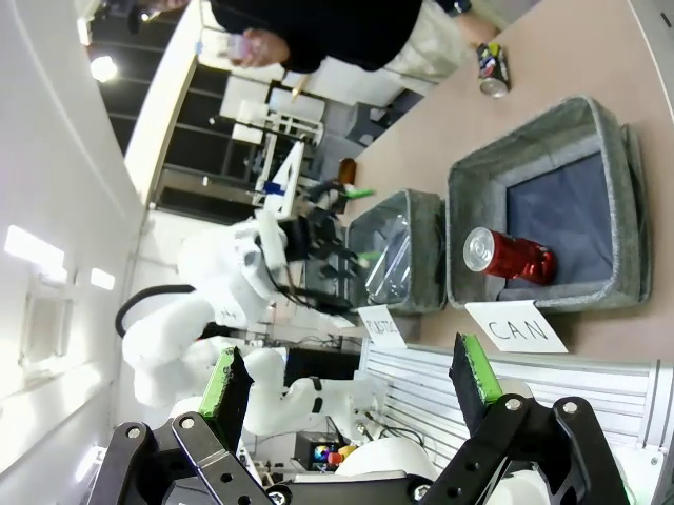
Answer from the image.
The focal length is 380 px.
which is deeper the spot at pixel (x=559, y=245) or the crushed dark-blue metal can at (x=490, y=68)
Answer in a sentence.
Comparing how far the spot at pixel (x=559, y=245) and the crushed dark-blue metal can at (x=490, y=68) are from the camera, the farther is the crushed dark-blue metal can at (x=490, y=68).
